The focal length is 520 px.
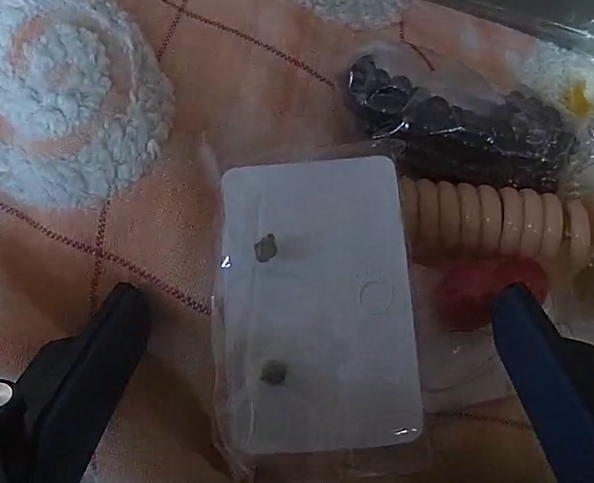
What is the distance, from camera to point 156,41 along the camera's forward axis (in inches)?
5.32

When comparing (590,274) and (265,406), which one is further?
(590,274)

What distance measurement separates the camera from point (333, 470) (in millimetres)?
115

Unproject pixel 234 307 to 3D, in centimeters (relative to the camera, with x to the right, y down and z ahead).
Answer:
(-1.3, 1.4, 10.7)

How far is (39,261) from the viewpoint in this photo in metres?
0.11

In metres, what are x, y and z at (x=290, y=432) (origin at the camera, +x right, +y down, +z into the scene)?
(-0.002, 0.039, 0.101)

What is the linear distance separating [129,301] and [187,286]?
0.049 ft

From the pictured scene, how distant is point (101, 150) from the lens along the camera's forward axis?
0.378 feet

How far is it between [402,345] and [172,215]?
59mm

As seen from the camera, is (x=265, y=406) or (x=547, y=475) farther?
(x=547, y=475)

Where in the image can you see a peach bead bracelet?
(495, 217)

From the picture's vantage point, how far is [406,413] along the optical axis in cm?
10.0

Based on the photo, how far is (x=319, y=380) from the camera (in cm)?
10.3

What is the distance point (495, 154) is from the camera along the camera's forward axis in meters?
0.13

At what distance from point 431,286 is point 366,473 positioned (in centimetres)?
5.0

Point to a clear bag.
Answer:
(318, 297)

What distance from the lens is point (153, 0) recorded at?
0.455 ft

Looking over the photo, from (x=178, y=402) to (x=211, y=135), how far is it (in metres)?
0.07
